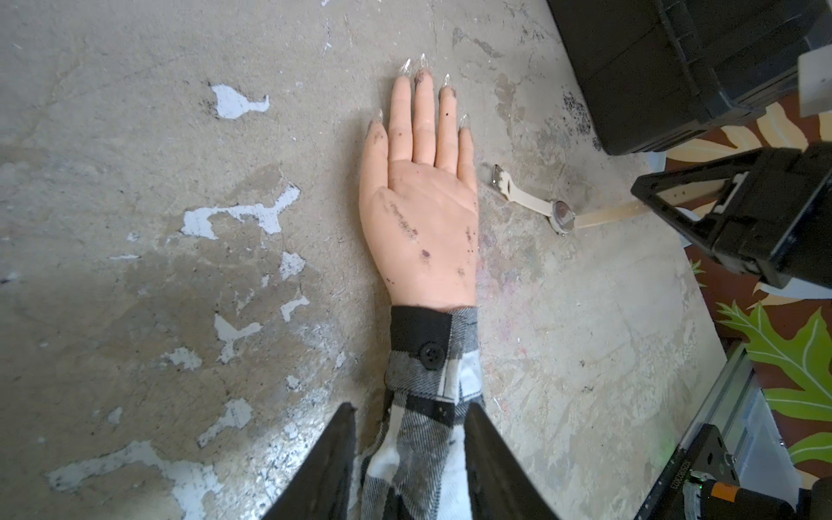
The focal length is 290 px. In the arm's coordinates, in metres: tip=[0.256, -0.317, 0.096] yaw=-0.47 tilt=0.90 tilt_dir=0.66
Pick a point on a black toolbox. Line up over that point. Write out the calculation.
Black toolbox: pixel (683, 67)
Where the gripper would land: (342, 393)
Offset right in the image ≈ 0.296 m
Offset up in the image ≈ 0.277 m
Image right, in the arm's axes = (cos(yaw), sin(yaw)) = (cos(-0.47), sin(-0.47)) = (0.892, -0.453)
Image up, in the arm's axes = (-sin(yaw), cos(yaw)) = (0.453, 0.892)
Move = offset right · image right + offset up · image up = 0.296 · (0.892, -0.453) + 0.277 · (0.453, 0.892) = (0.390, 0.113) m
Goal = tip + move = (0.256, -0.317) + (0.390, 0.113) = (0.646, -0.204) m
Distance to move = √(0.390² + 0.113²) = 0.406 m
Lined up before the move (within 0.02 m)? 0.406 ≥ 0.02, so no
